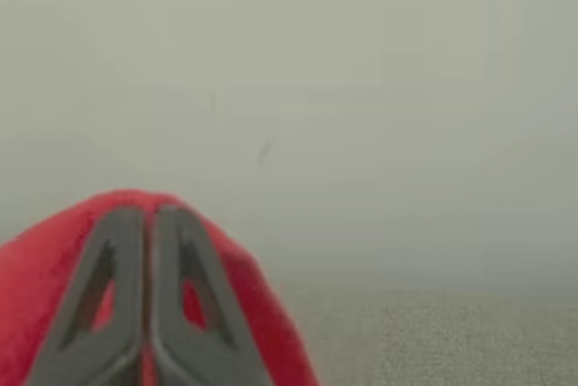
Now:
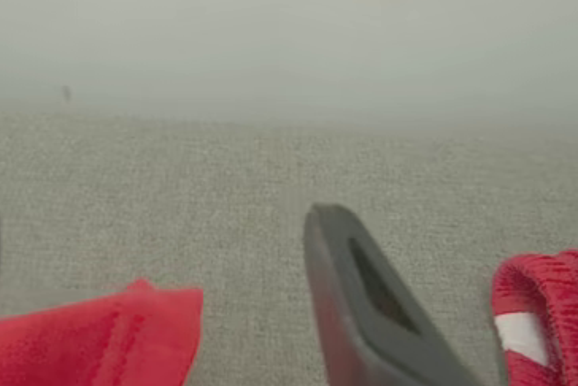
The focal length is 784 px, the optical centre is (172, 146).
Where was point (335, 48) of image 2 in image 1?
[490, 208]
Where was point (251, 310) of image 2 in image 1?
out of view
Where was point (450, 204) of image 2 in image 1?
out of view
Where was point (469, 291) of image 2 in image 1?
out of view
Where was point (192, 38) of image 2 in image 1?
[350, 198]
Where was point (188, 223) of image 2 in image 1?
out of view
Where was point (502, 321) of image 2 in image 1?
out of view
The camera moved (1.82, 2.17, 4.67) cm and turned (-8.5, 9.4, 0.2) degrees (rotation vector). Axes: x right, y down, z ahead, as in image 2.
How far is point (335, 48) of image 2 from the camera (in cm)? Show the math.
Same point in image 1: (490, 208)
Lens distortion: small
Without the rotation = (490, 208) rotated by (8.5, -9.4, -0.2) degrees = (348, 90)
Shift in y = 90 - 48 = 42 px
Pixels from centre = 90 - 146 = -56 px
Depth = (focal length * move down - pixels from centre * move ahead) / shift = (784 * 2.17 - (-56) * 4.67) / 42 = (1701.28 - (-261.52)) / 42 = 1962.8 / 42 = 46.7 cm
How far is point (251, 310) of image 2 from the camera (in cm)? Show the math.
Same point in image 1: out of view, so can't triangulate
Estimated depth: about 24.2 cm
